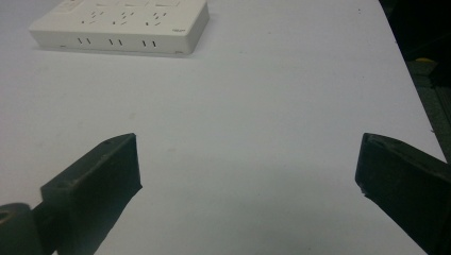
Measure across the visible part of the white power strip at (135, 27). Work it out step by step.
Actual size ≈ 22.0 cm
Edges: (30, 27), (203, 27)
Apparent size = 203 - 30 = 173 px
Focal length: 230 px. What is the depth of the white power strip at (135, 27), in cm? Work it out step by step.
Depth = focal length · actual size / apparent size = 230 · 22.0 / 173 = 29.2 cm
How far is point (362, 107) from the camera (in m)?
0.199
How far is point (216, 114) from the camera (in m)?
0.207
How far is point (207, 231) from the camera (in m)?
0.146
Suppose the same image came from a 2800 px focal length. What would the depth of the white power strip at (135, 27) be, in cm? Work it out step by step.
Depth = focal length · actual size / apparent size = 2800 · 22.0 / 173 = 356.1 cm
